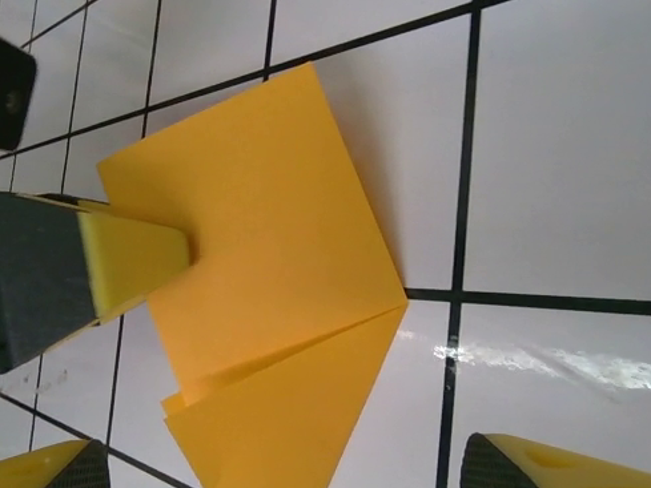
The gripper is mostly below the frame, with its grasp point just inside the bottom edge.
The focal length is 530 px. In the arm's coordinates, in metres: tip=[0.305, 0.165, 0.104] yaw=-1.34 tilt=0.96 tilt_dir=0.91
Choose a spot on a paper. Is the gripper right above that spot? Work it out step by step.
Paper: at (278, 325)
Where the gripper would land: (489, 432)
Offset right in the image ~ -0.064 m
Offset up in the image ~ 0.038 m
Image right, in the arm's axes = (cos(yaw), sin(yaw)) = (cos(-1.34), sin(-1.34)) = (0.229, -0.973)
Image up, in the arm's axes = (-sin(yaw), cos(yaw)) = (0.973, 0.229)
Move = offset right * image right + offset up * image up = -0.064 * (0.229, -0.973) + 0.038 * (0.973, 0.229) = (0.022, 0.071) m
Target = tip + move = (0.305, 0.165) + (0.022, 0.071) = (0.327, 0.236) m
Distance to move = sqrt(0.022**2 + 0.071**2) = 0.074 m
Lined up (within 0.02 m)? 0.074 >= 0.02, so no
